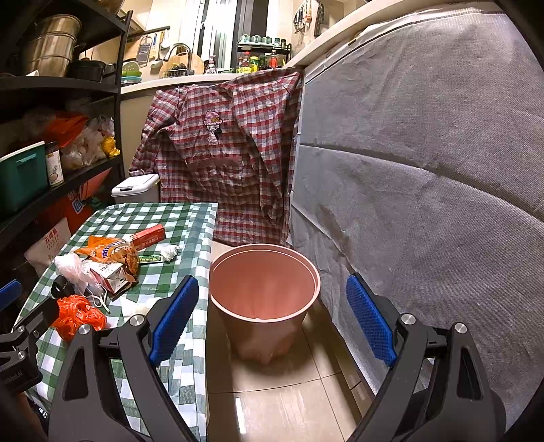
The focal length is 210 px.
For the pink bin at x=265, y=289 and the grey-covered appliance at x=425, y=170, whose distance to the camera is larger?
the pink bin
Estimate the distance from the camera to the surface at x=179, y=366.
20.4 cm
What's the depth of the surface at x=174, y=245 in this frame?
41.3 cm
I'd like the distance from the camera to the surface at x=207, y=157.
87.0 cm
What is the distance between the camera and the surface at x=362, y=156?
30.3 cm
Does the surface at x=153, y=94 lie farther from the camera than the surface at x=403, y=164? Return a boolean.
true
